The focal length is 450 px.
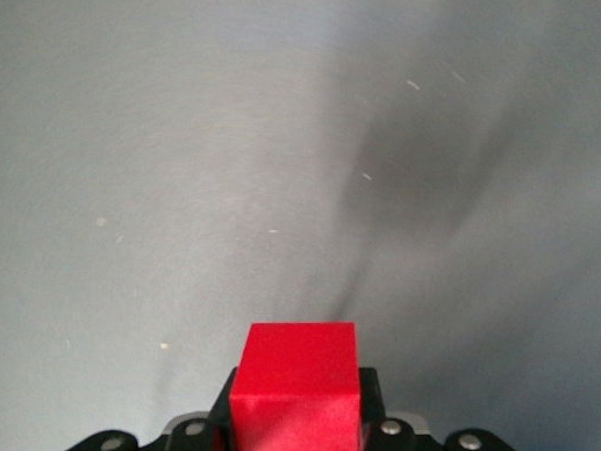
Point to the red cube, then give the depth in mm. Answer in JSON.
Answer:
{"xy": [297, 396], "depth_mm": 117}

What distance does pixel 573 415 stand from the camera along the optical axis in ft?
0.805

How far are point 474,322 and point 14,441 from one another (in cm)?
32.8

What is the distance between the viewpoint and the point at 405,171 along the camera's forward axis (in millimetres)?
195

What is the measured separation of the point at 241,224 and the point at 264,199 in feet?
0.061

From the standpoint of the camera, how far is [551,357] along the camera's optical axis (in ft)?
0.752

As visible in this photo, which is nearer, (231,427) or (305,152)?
(231,427)

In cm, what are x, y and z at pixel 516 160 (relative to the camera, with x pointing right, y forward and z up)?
(9.1, 18.5, 2.7)

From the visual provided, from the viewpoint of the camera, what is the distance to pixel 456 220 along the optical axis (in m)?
0.202

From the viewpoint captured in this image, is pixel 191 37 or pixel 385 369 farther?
pixel 385 369

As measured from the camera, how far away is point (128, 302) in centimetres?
25.1

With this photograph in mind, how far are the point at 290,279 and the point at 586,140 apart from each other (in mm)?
147

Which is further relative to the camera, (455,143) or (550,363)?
(550,363)

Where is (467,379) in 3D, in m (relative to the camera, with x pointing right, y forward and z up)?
(0.094, 0.244, -0.086)

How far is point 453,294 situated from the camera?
0.722 ft

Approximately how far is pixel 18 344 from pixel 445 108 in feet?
0.906

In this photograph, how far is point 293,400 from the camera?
118 millimetres

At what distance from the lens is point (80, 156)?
213mm
